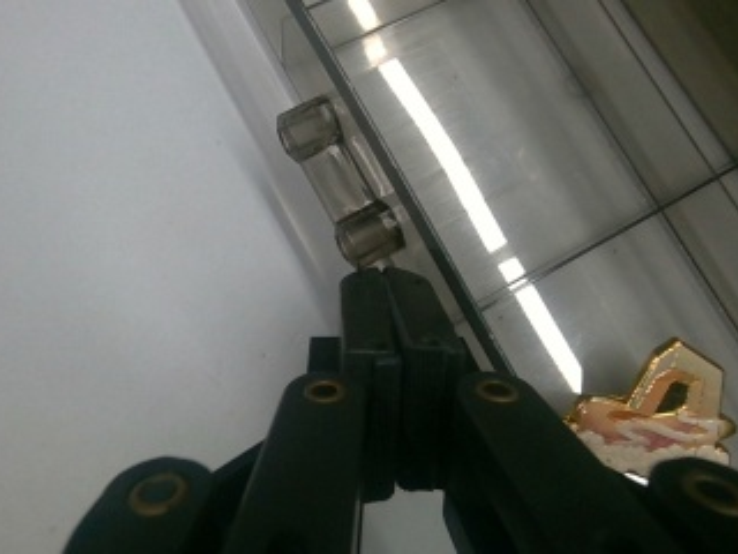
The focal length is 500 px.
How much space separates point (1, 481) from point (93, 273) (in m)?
0.045

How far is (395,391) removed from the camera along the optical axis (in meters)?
0.069

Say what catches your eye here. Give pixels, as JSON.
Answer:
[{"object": "clear bar handle", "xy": [335, 174]}]

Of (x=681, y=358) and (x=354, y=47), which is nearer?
(x=681, y=358)

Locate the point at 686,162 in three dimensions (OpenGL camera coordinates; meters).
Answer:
(0.081, 0.029, -0.135)

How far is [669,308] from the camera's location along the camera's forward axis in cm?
12.6

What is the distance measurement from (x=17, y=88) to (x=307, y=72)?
6.7cm

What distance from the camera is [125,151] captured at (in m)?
0.110

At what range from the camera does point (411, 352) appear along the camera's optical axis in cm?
6.8

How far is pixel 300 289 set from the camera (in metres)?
0.111

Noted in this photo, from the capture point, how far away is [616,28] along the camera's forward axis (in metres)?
0.140

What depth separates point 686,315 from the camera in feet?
0.415

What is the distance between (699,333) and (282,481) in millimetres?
116

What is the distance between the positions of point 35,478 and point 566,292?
122 millimetres

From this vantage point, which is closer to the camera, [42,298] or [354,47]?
[42,298]

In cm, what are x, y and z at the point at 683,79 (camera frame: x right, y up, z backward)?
(8.3, 5.2, -13.9)

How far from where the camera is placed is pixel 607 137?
5.23 inches
